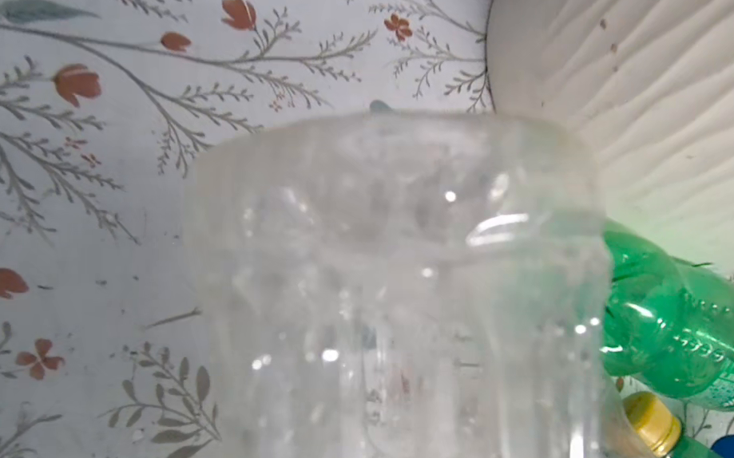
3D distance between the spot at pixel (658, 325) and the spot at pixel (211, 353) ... 183 millimetres
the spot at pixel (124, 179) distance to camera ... 212 millimetres
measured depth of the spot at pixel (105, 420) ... 182 millimetres
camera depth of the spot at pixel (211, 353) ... 201 millimetres
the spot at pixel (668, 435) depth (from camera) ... 216 millimetres
